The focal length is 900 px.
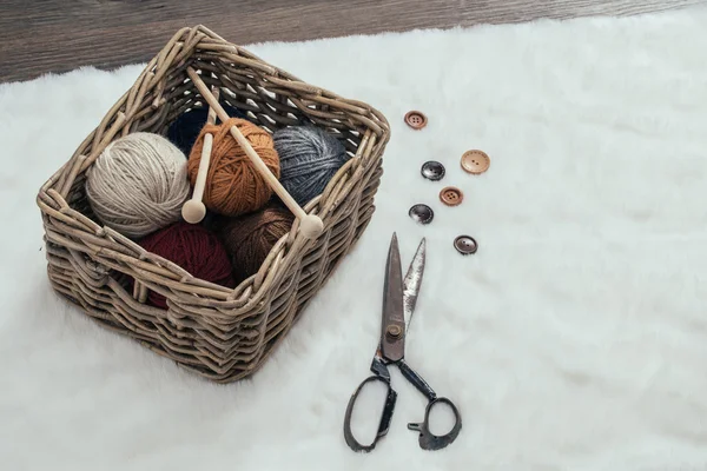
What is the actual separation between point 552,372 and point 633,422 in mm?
106

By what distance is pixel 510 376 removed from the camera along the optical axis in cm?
105

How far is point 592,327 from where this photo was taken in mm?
1101

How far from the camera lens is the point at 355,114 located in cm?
106

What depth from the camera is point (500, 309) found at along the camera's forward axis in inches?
43.5

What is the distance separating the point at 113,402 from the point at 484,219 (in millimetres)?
521

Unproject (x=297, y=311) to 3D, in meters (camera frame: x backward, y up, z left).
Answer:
(-1.08, -0.09, 0.07)

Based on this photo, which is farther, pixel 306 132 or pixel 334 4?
pixel 334 4

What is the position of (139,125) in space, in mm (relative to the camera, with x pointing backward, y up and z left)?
(-1046, 129, 250)

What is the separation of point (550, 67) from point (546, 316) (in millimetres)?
454

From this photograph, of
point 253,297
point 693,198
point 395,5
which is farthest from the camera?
point 395,5

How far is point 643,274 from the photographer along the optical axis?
115 centimetres

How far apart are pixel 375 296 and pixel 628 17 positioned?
2.31 ft

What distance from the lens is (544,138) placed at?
128 centimetres

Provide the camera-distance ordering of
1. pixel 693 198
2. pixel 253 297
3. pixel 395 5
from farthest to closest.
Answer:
pixel 395 5, pixel 693 198, pixel 253 297

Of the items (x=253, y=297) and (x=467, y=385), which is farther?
(x=467, y=385)

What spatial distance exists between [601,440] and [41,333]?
2.16ft

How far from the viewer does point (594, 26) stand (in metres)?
1.44

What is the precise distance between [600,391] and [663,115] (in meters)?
0.49

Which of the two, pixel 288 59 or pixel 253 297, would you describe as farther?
pixel 288 59

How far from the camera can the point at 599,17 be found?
1.46m

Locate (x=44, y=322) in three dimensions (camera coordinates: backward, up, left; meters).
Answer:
(-1.06, -0.10, 0.36)

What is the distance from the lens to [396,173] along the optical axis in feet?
4.02
